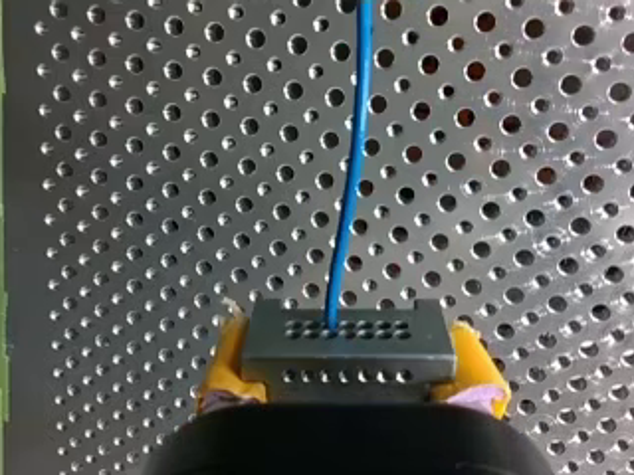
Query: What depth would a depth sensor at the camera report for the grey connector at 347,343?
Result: 12 centimeters
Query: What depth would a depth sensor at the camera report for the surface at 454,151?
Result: 27 centimeters
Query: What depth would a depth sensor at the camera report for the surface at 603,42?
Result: 24 centimeters
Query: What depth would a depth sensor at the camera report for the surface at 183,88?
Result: 29 centimeters
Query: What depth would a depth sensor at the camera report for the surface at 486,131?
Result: 27 centimeters
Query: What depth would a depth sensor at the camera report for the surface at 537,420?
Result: 30 centimeters
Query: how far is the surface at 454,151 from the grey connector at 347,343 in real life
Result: 18 centimeters
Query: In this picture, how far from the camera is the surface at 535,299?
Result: 29 centimeters
